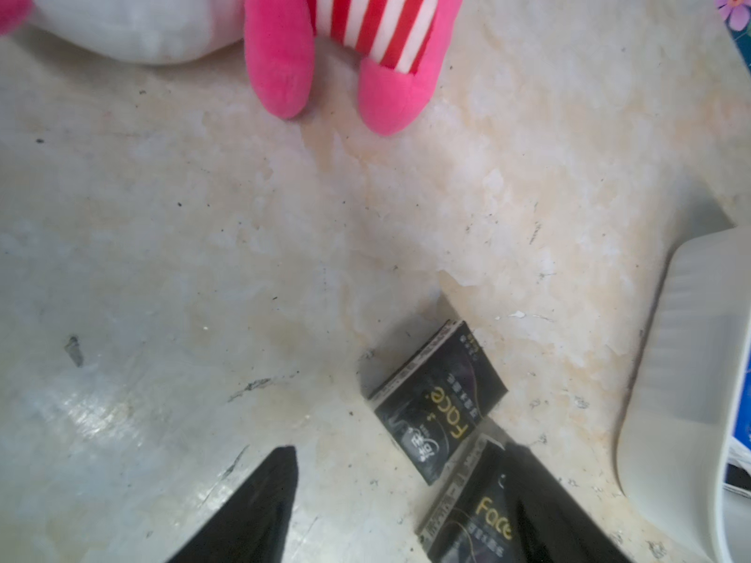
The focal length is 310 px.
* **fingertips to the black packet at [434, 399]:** 5.8 centimeters
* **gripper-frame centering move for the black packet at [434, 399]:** 1.3 centimeters to the right; 2.7 centimeters down
